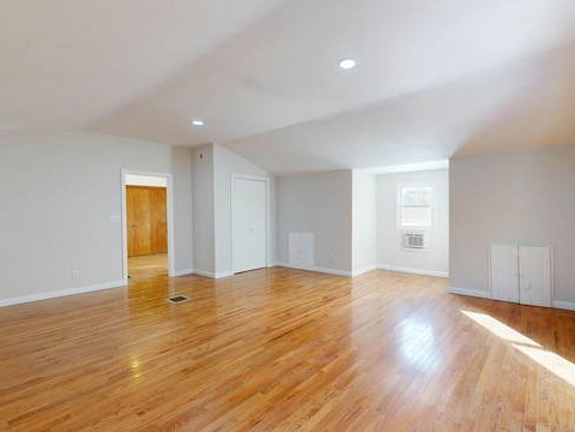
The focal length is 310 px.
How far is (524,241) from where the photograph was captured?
392 cm

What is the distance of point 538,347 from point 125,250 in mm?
6060

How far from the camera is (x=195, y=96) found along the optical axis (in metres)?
3.55

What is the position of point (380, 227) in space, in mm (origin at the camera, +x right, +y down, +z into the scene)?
(2105, 257, 6694)

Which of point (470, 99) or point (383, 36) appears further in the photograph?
point (470, 99)

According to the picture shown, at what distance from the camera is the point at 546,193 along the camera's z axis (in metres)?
3.72

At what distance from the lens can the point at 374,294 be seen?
4670 millimetres

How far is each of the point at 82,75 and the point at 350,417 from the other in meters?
3.21

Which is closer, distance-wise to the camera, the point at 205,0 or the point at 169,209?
the point at 205,0

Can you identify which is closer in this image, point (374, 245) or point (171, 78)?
point (171, 78)

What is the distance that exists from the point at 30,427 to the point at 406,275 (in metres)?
5.57

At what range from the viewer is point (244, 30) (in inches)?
86.3

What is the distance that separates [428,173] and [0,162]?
6.84 metres

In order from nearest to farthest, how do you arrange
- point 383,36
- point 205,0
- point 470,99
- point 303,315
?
point 205,0
point 383,36
point 470,99
point 303,315

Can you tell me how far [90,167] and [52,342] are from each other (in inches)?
117

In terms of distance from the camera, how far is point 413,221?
20.4 ft

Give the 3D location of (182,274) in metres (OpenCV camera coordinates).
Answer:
(-2.05, 1.17, 6.44)

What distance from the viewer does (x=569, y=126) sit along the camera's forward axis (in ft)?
10.5

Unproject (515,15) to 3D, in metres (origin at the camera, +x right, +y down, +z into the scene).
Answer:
(1.49, -1.31, 1.86)

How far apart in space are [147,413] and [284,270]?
4746mm

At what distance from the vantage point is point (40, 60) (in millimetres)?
2290

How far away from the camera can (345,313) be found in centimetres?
384

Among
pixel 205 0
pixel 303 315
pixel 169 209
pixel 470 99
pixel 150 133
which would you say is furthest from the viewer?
pixel 169 209
